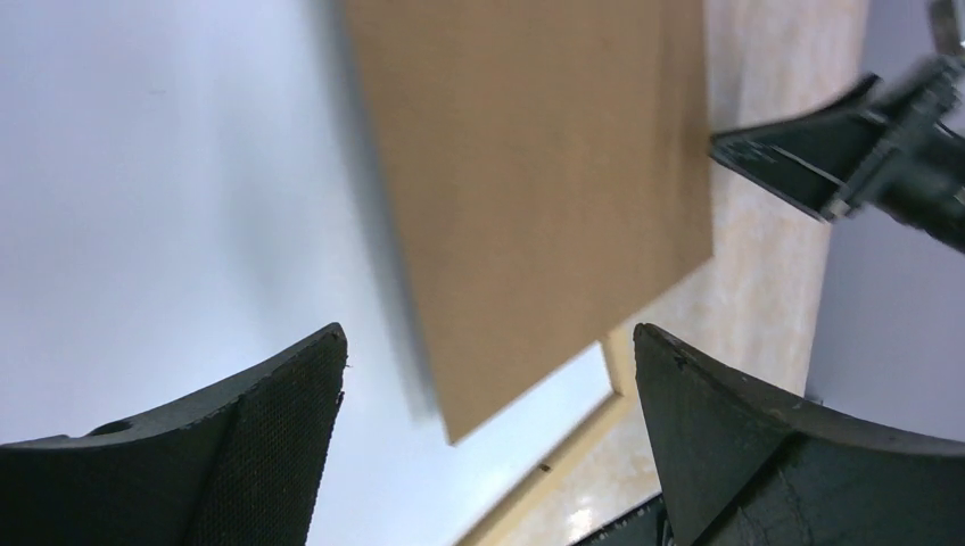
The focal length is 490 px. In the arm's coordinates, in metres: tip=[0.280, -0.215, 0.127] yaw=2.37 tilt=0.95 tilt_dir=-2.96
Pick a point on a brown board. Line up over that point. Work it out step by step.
Brown board: pixel (537, 102)
Going straight down, the gripper lands at: (345, 288)
Offset right in the image ≈ 0.107 m
Offset up in the image ≈ 0.095 m
Image right, in the arm's axes = (cos(yaw), sin(yaw)) = (cos(2.37), sin(2.37)) = (-0.717, 0.697)
Image up, in the arm's axes = (-sin(yaw), cos(yaw)) = (-0.697, -0.717)
Move = offset right · image right + offset up · image up = 0.107 · (-0.717, 0.697) + 0.095 · (-0.697, -0.717) = (-0.143, 0.006) m
Target = tip + move = (0.280, -0.215) + (-0.143, 0.006) = (0.137, -0.209) m
Distance to move = √((-0.143)² + 0.006²) = 0.143 m
Lined up to begin with (within 0.02 m)? 0.143 ≥ 0.02, so no
